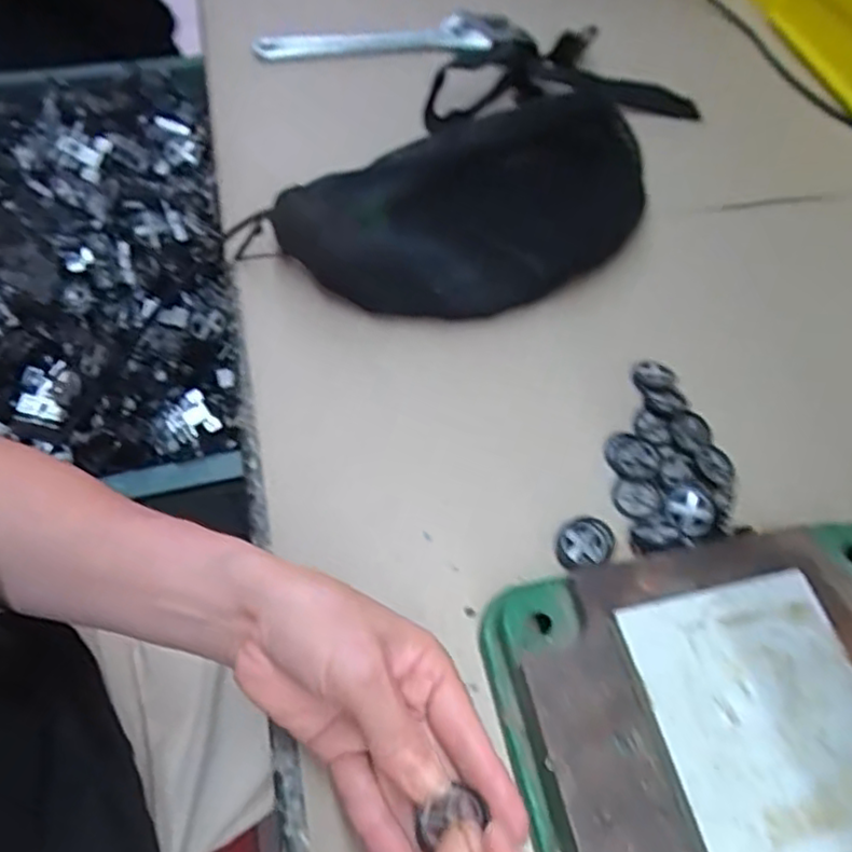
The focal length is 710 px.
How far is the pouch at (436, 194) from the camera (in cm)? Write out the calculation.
Edge pixels: (311, 275), (638, 148)
Physical size ~ 24.0 cm
Size in pixels = sqrt((638 - 311)**2 + (275 - 148)**2) = 351 px
Distance = focal length * physical size / size in pixels = 710 * 24.0 / 351 = 48.5 cm
